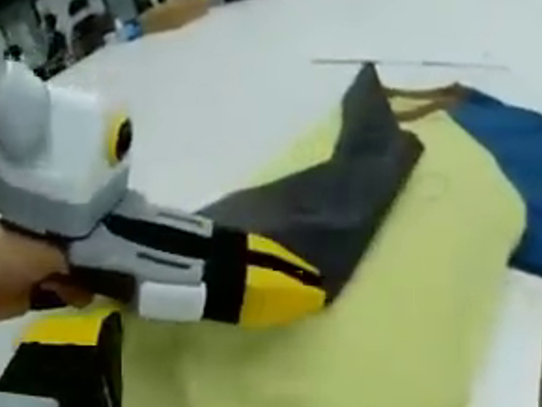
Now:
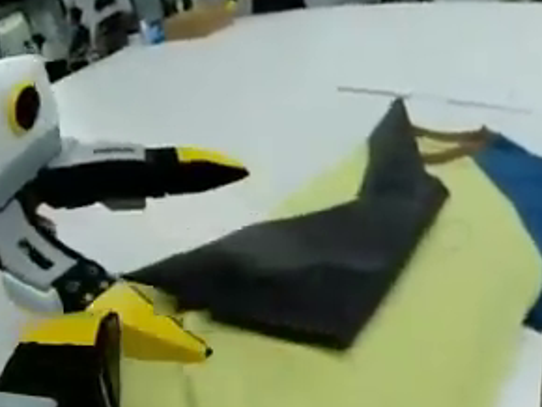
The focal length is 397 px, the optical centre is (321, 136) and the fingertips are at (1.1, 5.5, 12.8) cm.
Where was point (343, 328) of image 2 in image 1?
[326, 285]
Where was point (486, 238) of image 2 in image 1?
[465, 186]
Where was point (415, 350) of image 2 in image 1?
[399, 299]
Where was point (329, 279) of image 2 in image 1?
[308, 238]
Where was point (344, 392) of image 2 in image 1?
[332, 347]
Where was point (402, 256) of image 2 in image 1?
[380, 211]
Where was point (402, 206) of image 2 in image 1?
[377, 163]
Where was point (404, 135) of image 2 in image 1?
[376, 96]
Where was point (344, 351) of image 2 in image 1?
[328, 307]
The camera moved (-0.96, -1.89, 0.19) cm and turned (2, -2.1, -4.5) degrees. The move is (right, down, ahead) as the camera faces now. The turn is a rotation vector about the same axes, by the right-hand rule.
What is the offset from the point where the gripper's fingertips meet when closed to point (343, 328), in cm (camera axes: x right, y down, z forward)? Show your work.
In image 1: (326, 285)
Lens distortion: too large to triangulate
Depth by eye ~ 21.0 cm
Right of the camera ~ 1.3 cm
Down from the camera ~ 11.1 cm
Offset = (right, down, depth) - fingertips = (1.3, 11.1, 21.0) - (1.1, 5.5, 12.8) = (0.2, 5.6, 8.2) cm
Would the fingertips close on that exact spot? no
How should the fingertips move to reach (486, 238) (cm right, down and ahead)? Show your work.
In image 1: (465, 186)
Lens distortion: too large to triangulate
Depth by eye ~ 25.1 cm
Right of the camera ~ 11.4 cm
Down from the camera ~ 7.0 cm
Offset = (right, down, depth) - fingertips = (11.4, 7.0, 25.1) - (1.1, 5.5, 12.8) = (10.3, 1.5, 12.3) cm
Would the fingertips close on that exact spot? no
